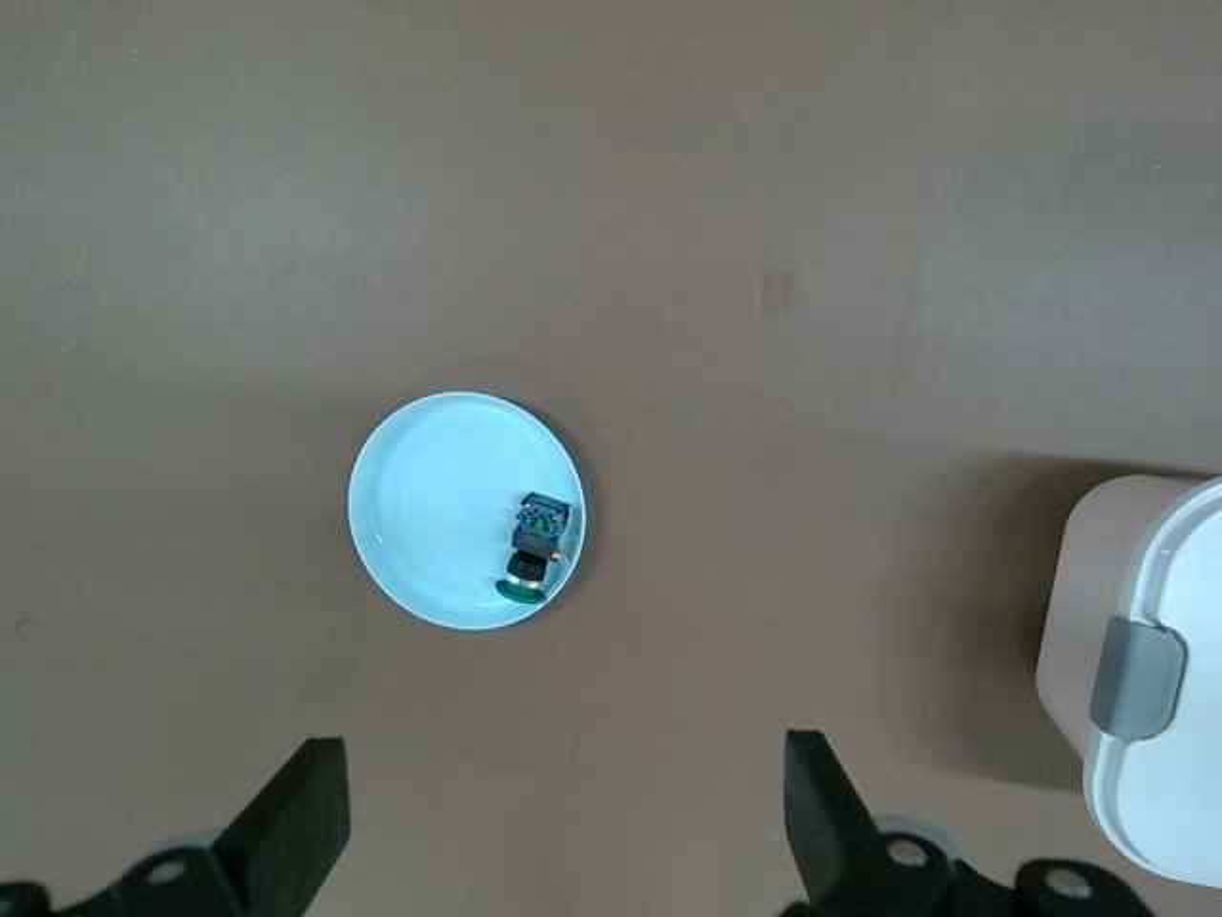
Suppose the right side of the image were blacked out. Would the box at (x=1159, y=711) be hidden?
yes
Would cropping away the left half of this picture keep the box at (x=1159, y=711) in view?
yes
